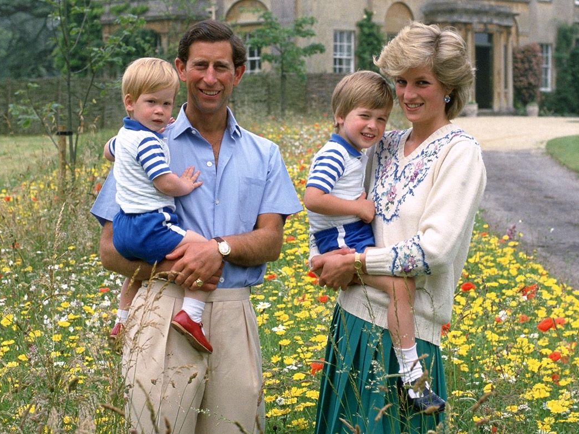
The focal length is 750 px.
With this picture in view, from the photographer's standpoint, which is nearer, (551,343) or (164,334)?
(164,334)

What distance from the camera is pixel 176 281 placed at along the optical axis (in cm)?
292

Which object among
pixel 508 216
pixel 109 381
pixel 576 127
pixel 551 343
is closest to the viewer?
pixel 109 381

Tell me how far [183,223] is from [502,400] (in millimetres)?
1582

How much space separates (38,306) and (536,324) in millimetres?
3425

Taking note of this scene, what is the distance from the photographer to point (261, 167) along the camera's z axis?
3237 millimetres

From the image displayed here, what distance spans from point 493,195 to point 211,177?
9.64 m

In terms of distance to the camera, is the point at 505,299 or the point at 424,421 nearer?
the point at 424,421

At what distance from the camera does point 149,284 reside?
242cm

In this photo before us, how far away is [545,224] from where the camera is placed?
392 inches

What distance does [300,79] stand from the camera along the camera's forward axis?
1080 inches

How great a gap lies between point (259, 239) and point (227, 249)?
167 millimetres

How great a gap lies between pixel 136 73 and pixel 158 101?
0.14 meters

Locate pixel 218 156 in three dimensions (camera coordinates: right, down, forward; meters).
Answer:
(-0.30, -0.26, 3.20)

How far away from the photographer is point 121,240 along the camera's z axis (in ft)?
9.77

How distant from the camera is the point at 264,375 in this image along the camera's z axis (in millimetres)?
3829

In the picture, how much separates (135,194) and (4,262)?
11.9 feet

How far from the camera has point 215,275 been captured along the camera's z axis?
298 cm

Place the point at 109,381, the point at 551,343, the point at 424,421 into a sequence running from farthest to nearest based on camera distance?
the point at 551,343 > the point at 424,421 > the point at 109,381

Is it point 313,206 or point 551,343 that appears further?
point 551,343

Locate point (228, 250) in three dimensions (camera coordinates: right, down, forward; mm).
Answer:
(-239, 131, 2959)

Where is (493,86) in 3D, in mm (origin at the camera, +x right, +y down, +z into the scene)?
(9485, -6089, 35026)

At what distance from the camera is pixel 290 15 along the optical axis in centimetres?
2960
